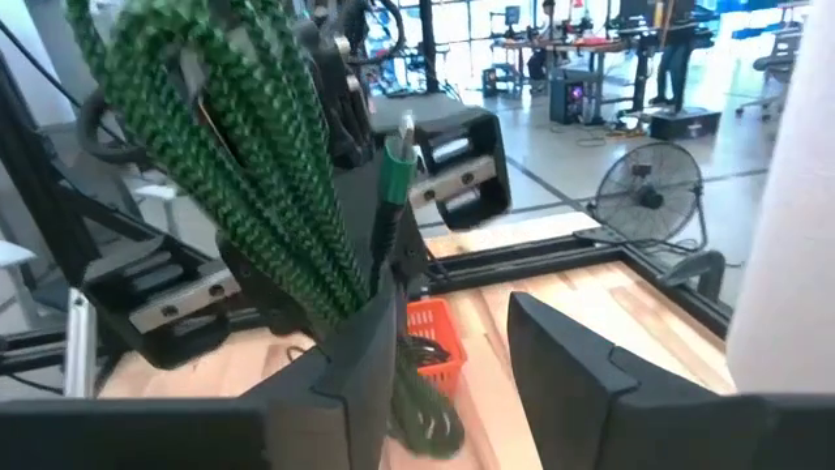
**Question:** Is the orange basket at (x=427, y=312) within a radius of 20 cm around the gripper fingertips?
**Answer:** No

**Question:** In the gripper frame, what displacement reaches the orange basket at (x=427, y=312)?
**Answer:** 0.5 cm right / 20.6 cm down / 34.7 cm forward

